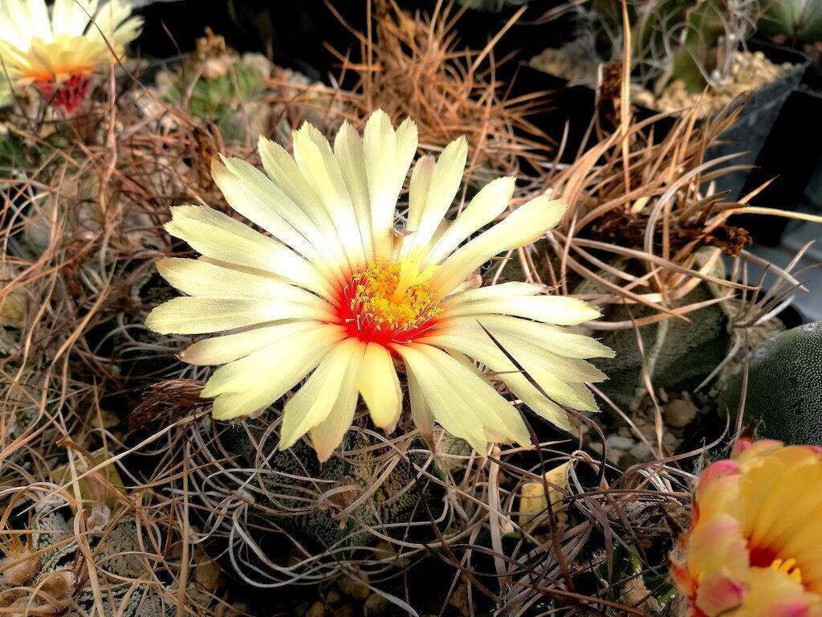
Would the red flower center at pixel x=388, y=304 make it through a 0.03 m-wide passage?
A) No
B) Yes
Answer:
B
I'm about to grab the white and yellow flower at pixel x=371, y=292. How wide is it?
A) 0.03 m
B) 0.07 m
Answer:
B
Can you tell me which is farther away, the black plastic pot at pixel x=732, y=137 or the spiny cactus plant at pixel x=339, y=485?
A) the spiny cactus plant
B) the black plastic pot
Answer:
B
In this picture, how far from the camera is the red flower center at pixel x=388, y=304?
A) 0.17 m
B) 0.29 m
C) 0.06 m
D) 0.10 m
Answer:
A
